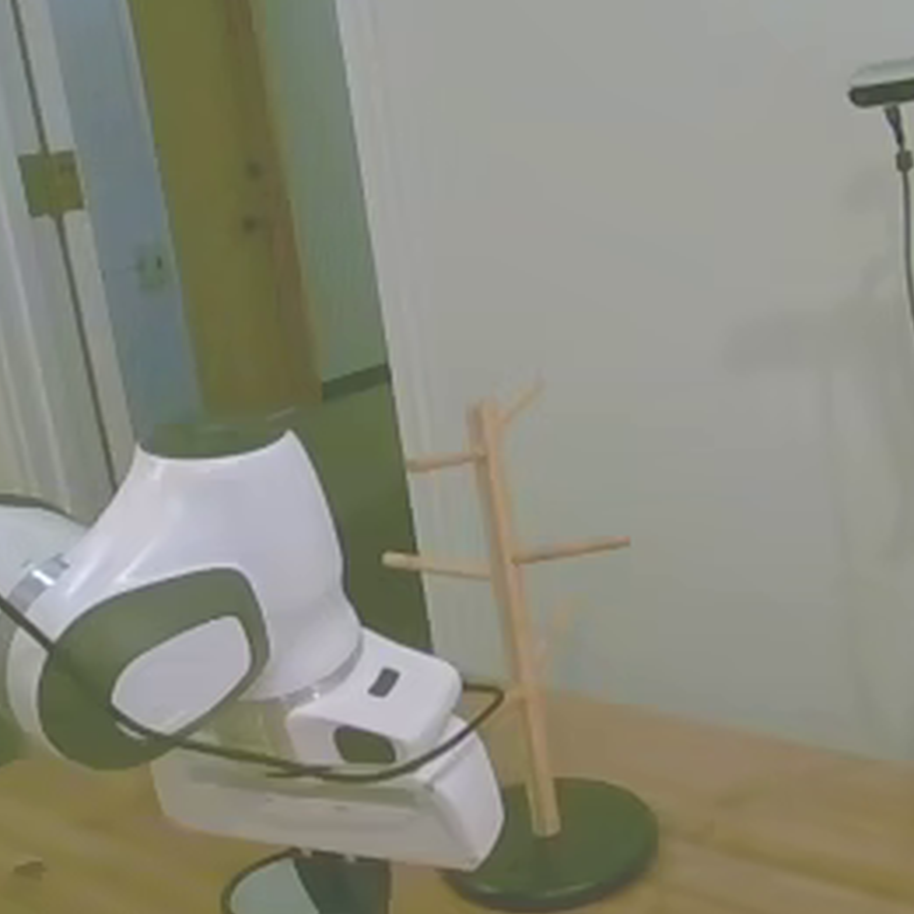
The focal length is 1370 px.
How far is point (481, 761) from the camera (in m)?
0.713
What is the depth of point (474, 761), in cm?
70.7
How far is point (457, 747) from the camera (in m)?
0.701
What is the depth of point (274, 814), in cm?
75.2
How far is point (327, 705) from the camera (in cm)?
68.1
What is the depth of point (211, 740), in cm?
74.1
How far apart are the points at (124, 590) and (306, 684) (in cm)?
11.6
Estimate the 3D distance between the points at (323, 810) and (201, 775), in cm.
7.7
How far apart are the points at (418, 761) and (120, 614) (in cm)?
16.9
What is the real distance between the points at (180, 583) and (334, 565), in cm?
8.9
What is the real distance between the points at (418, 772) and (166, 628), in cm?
16.0
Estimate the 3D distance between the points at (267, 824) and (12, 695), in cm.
20.0
